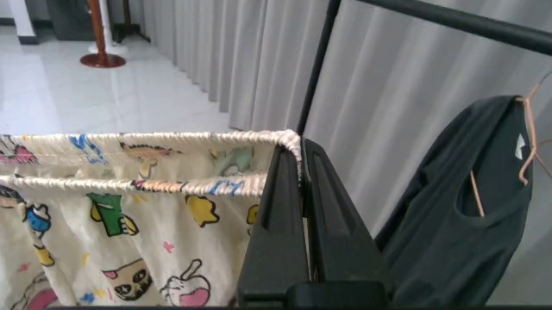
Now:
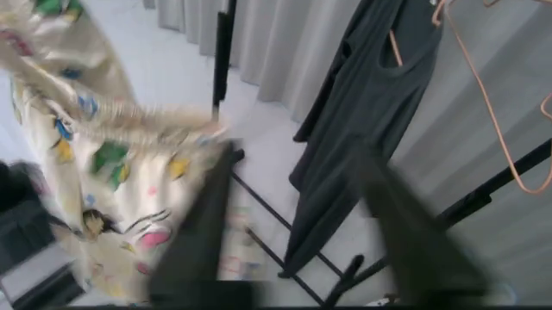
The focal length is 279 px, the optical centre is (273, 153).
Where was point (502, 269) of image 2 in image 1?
out of view
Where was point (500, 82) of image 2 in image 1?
out of view
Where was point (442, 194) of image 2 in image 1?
out of view
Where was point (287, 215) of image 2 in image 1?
out of view
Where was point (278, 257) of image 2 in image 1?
out of view
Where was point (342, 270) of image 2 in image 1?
out of view
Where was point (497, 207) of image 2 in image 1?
out of view
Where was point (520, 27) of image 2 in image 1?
out of view
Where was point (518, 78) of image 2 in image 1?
out of view
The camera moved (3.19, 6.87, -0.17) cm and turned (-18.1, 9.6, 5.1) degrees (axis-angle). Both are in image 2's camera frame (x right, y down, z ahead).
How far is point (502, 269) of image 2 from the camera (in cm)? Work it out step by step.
Match in image 1: out of view, so can't triangulate
Depth ≈ 120.5 cm
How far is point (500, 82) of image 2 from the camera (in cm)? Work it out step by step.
Match in image 1: out of view, so can't triangulate
Depth ≈ 89.1 cm
